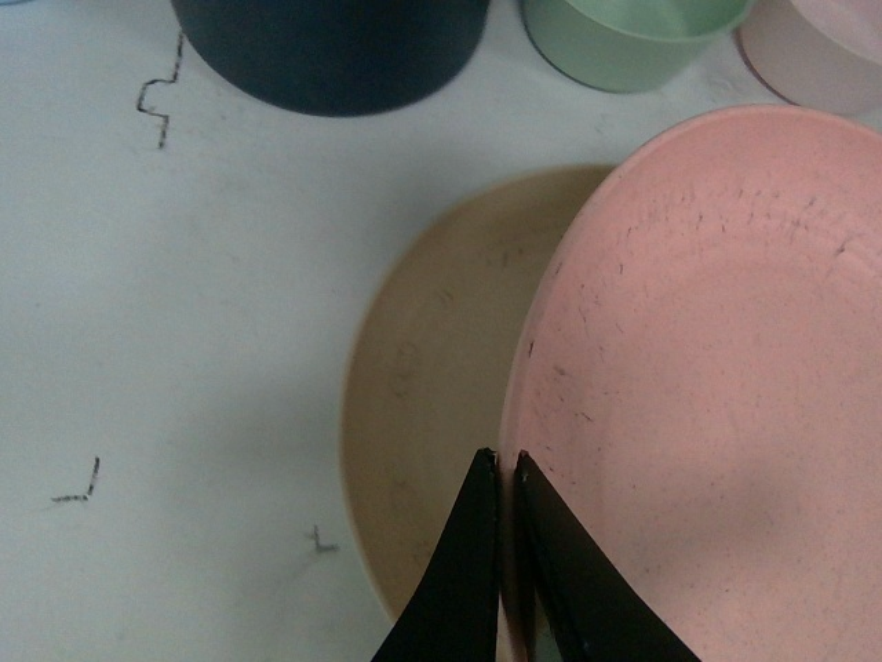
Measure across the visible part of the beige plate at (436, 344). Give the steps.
Real size ≈ 14.8 cm
Edge pixels: (361, 548), (514, 181)
Size in the image = √((514 − 361)² + (548 − 181)²) = 398 px
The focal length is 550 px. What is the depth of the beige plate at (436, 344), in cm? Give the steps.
Distance = focal length × real size / size in the image = 550 × 14.8 / 398 = 20.5 cm
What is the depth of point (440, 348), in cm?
21.1
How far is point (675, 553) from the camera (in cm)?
13.2
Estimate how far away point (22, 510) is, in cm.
18.4
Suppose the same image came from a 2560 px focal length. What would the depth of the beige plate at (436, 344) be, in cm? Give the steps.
Distance = focal length × real size / size in the image = 2560 × 14.8 / 398 = 95.2 cm
